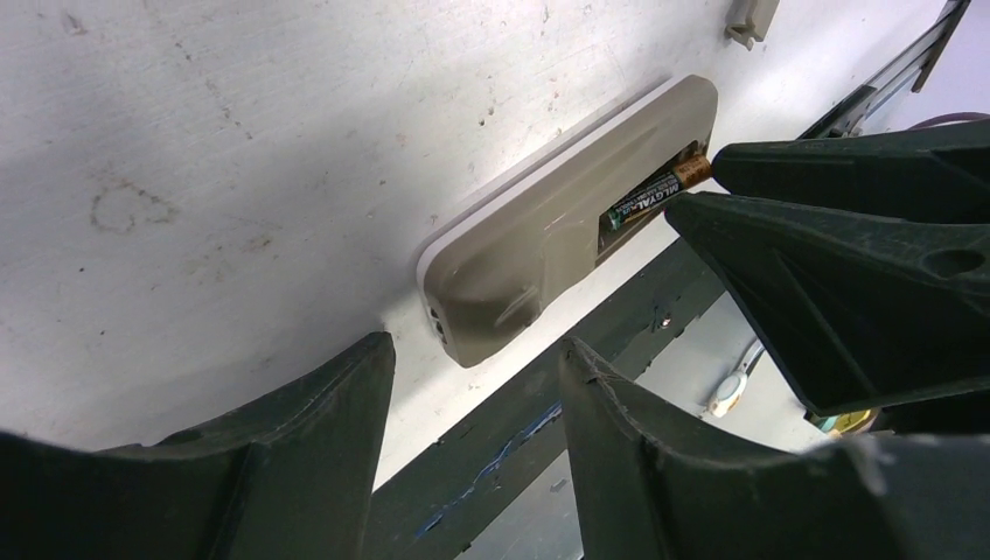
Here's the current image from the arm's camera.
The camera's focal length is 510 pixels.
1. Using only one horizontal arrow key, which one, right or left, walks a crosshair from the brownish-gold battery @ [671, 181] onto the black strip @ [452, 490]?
left
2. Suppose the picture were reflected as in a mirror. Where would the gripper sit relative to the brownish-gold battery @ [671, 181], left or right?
right
